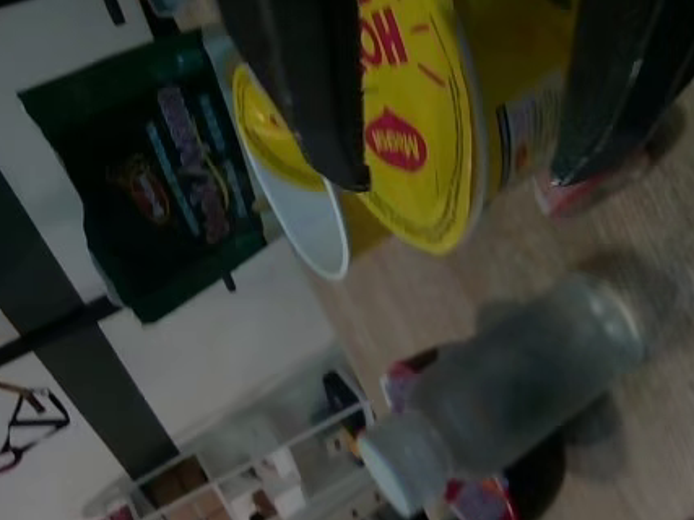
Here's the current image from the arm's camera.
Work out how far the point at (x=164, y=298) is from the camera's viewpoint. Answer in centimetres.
39.0cm
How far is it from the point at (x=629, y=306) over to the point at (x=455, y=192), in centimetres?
16.1cm
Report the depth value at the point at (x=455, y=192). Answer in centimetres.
15.2cm
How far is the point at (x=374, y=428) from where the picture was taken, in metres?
0.268m
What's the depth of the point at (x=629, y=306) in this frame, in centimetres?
27.5cm
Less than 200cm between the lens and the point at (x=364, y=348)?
Yep
